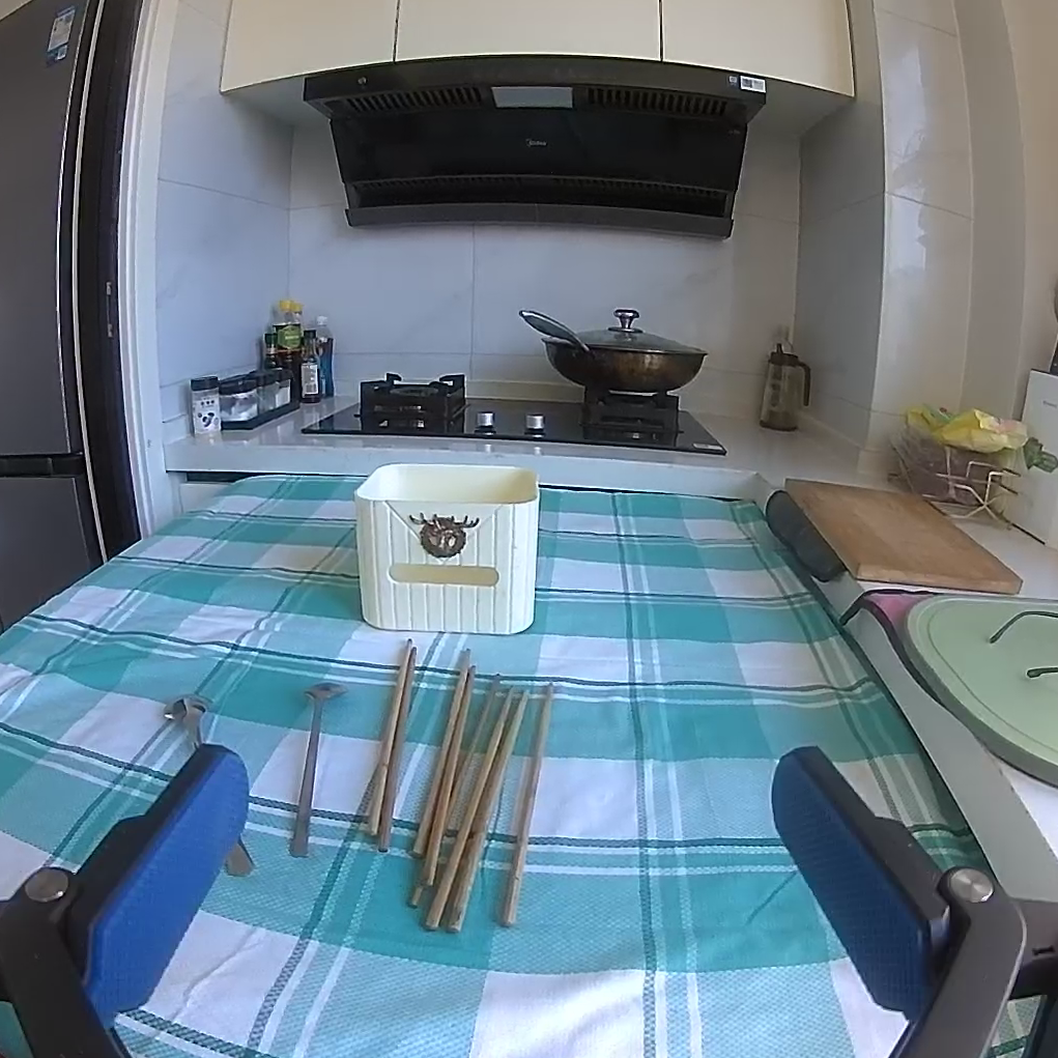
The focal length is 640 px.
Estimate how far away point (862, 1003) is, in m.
0.221
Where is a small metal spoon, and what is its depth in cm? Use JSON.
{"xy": [324, 691], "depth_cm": 46.5}
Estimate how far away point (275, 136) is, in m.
1.201
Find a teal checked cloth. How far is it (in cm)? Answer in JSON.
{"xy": [670, 1019], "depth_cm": 23.0}
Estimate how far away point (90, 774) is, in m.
0.356
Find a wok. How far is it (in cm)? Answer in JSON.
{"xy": [630, 359], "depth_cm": 105.9}
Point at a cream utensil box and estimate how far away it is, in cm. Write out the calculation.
Pixel: (446, 537)
Edge pixels: (358, 547), (536, 550)
Size in the image = sqrt((536 - 358)^2 + (550 - 547)^2) = 178 px
True size: about 15.5 cm
Depth = focal length * true size / size in the image = 640 * 15.5 / 178 = 55.7 cm
